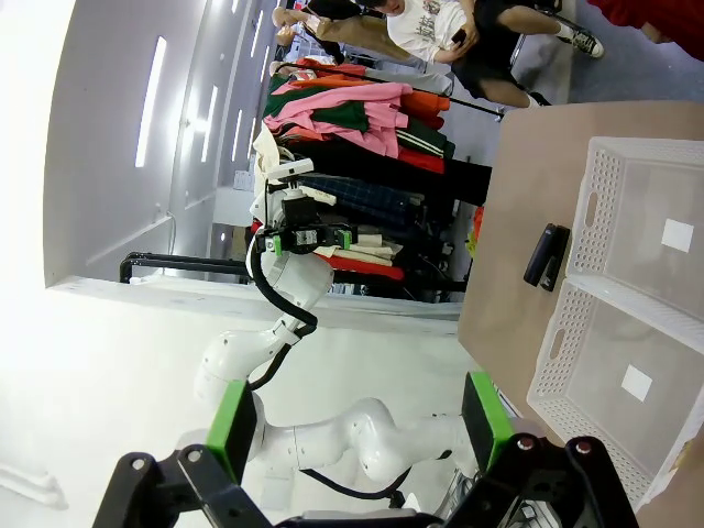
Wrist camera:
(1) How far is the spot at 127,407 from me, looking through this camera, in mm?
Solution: Somewhere near 1687 mm.
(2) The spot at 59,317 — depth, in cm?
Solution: The spot at 59,317 sits about 155.0 cm away.
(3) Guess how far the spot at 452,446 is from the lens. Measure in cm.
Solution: The camera is 90.7 cm from the spot at 452,446.
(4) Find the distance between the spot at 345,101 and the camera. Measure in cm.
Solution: 159.2 cm, roughly.
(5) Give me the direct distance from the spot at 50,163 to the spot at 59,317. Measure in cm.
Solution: Roughly 76.2 cm in a straight line.
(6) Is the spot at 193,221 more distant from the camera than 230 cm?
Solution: yes
